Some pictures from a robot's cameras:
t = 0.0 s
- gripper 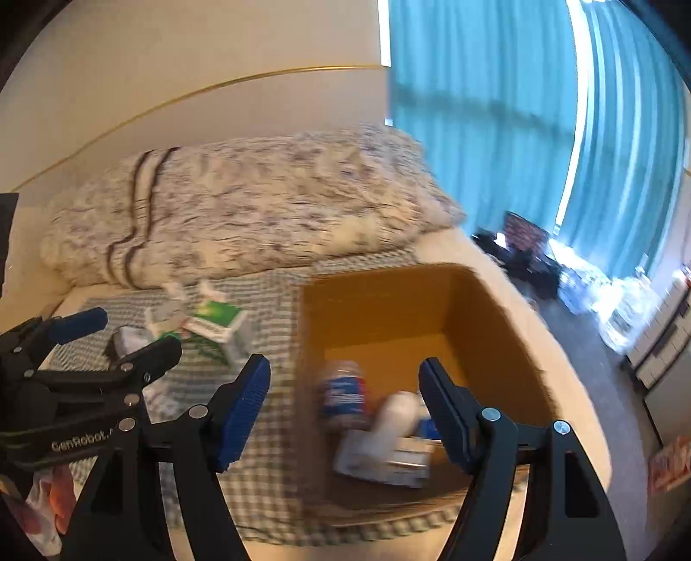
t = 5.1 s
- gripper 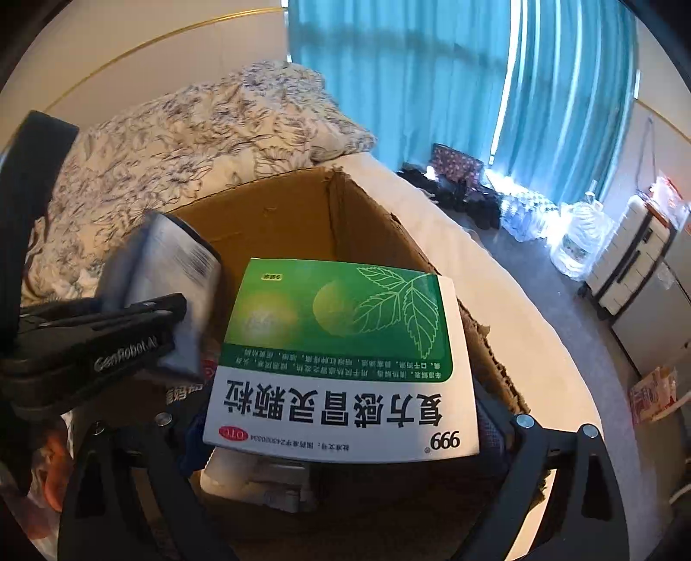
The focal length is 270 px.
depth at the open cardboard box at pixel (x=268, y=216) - 235 millimeters.
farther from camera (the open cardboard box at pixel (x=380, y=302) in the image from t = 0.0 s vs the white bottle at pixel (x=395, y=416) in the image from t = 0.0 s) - The open cardboard box.
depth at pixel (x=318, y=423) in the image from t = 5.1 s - 73 millimeters.
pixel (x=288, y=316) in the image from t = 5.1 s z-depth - 95 millimeters.
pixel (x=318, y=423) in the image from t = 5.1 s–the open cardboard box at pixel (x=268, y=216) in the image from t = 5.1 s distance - 206 millimeters.
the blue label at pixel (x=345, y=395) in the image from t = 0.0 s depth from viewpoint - 301 millimeters.
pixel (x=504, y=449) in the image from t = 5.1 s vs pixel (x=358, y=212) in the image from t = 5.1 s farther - Pixel (x=358, y=212) in the image from t = 5.1 s.
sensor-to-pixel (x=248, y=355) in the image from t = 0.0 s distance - 441 millimeters.
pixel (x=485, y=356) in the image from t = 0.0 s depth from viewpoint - 302 millimeters.
